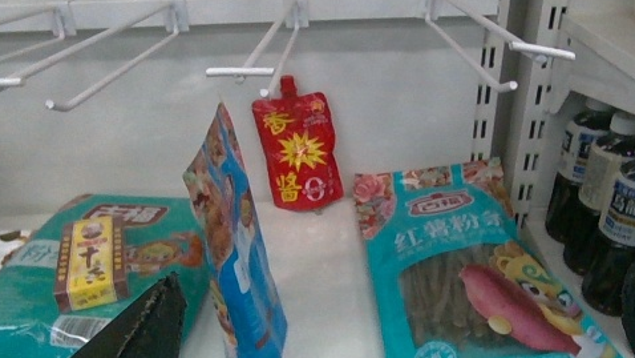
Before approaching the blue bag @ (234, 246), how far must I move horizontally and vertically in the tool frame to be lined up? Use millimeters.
95 millimeters to the left and 180 millimeters down
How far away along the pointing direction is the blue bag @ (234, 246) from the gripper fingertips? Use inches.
about 9.8 inches
